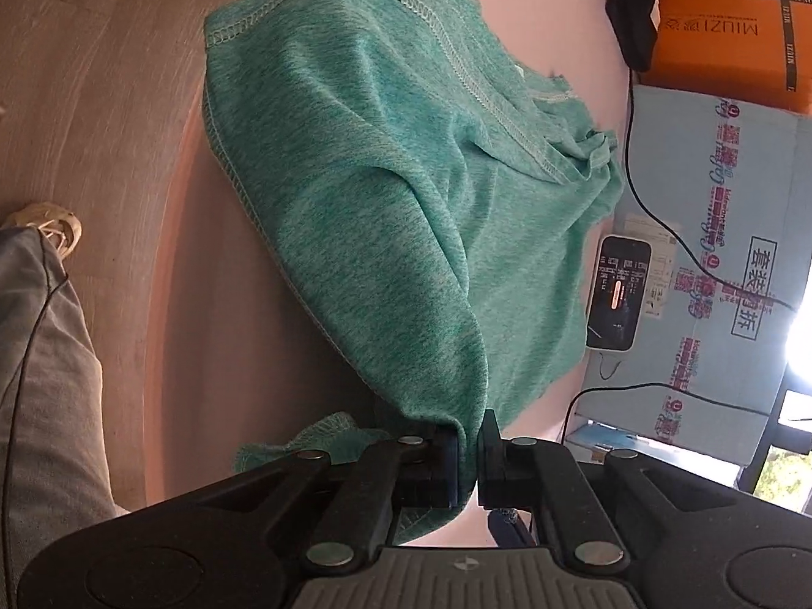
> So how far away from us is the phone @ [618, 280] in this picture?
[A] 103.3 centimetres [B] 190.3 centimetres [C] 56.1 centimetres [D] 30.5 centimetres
C
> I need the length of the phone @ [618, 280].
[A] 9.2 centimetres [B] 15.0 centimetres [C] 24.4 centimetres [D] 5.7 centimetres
B
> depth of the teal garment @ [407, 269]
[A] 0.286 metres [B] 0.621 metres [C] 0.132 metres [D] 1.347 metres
C
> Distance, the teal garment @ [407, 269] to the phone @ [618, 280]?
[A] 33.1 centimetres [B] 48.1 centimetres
B
